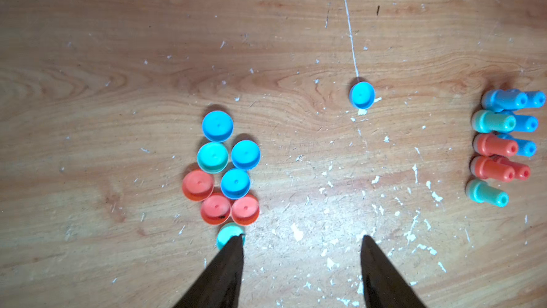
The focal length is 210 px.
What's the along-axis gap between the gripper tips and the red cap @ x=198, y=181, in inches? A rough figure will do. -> 3
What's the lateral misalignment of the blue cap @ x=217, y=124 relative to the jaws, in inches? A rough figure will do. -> left 3
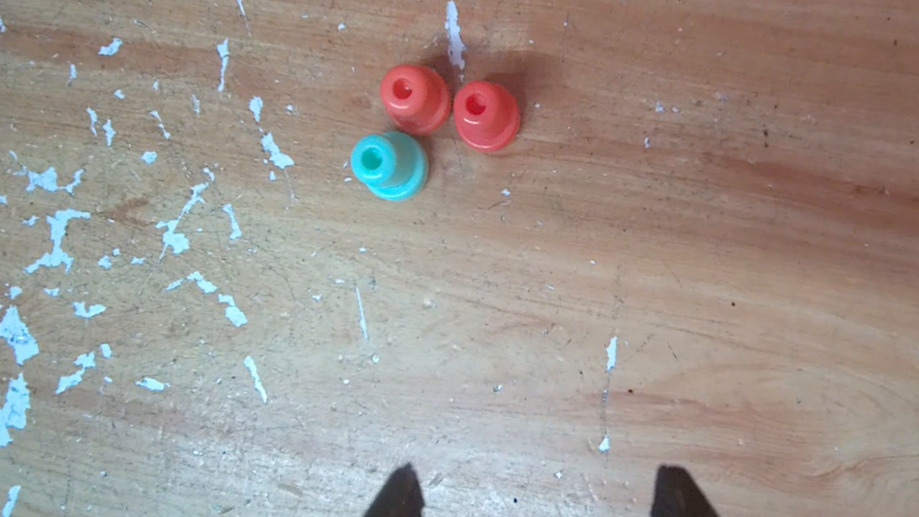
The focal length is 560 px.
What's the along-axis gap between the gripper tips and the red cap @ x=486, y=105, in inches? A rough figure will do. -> 5
